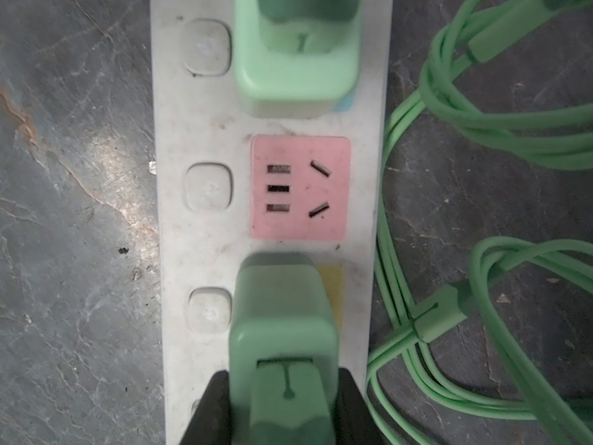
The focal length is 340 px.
the pink socket grip opening	34 millimetres
deeper object, the white power strip vs the green plug	The white power strip
distance camera to the pink socket	117 millimetres
